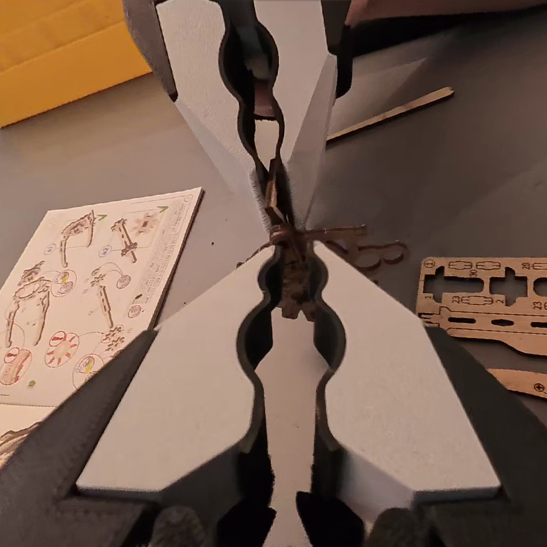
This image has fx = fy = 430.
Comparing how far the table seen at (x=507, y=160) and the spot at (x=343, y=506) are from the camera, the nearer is the spot at (x=343, y=506).
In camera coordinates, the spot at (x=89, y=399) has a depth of 0.081 m.
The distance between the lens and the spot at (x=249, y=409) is 0.077 m.
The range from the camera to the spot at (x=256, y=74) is 0.201 m.
